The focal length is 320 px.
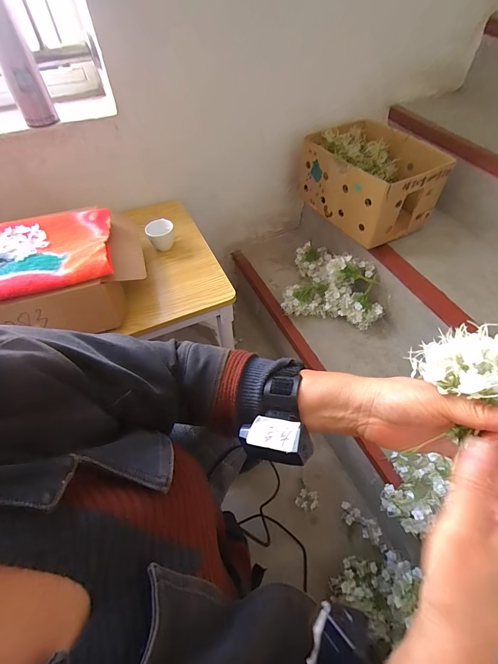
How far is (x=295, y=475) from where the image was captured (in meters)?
0.82

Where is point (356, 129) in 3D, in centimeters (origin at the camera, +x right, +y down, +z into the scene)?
(29.1, -54.4, 87.2)

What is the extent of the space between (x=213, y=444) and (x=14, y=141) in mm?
682

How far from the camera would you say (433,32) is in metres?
0.92

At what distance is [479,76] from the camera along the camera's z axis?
941 mm

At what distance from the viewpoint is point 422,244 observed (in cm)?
85.3

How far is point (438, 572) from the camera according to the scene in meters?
0.20

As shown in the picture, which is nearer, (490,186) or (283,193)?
(490,186)

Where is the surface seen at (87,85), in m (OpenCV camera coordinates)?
(-0.360, -0.552, 0.724)

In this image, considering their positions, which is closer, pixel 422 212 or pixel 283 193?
pixel 422 212

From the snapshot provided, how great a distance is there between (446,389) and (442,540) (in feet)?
0.35

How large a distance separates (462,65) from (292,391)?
1206 millimetres

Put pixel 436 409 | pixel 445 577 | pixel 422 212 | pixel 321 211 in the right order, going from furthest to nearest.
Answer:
pixel 321 211 → pixel 422 212 → pixel 436 409 → pixel 445 577

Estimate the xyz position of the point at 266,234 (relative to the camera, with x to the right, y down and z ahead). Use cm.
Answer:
(6.0, -33.7, 111.6)

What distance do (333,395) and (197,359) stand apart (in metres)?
0.15

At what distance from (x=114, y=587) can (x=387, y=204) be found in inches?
31.35

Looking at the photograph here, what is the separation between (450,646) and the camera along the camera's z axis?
18.5cm

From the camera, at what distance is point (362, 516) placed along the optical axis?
757 millimetres

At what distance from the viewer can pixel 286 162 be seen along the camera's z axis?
95.4cm

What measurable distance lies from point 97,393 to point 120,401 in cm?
2.4

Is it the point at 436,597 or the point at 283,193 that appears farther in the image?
the point at 283,193

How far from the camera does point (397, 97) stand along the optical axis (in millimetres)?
1050

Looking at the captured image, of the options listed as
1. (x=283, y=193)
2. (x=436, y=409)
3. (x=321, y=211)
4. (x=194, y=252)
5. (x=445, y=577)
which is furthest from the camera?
(x=283, y=193)
